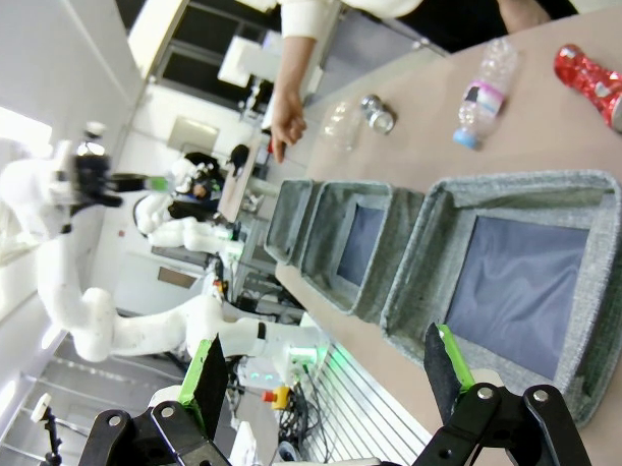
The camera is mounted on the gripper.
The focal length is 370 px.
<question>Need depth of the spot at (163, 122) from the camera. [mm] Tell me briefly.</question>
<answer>In this image, the depth of the spot at (163, 122) is roughly 5662 millimetres.</answer>
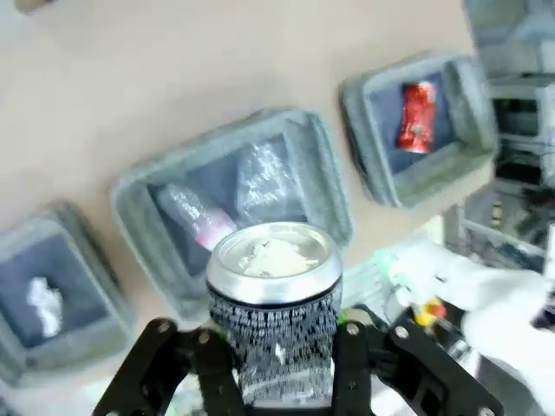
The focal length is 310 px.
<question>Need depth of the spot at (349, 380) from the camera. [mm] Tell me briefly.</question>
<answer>In this image, the depth of the spot at (349, 380) is roughly 86 millimetres.</answer>
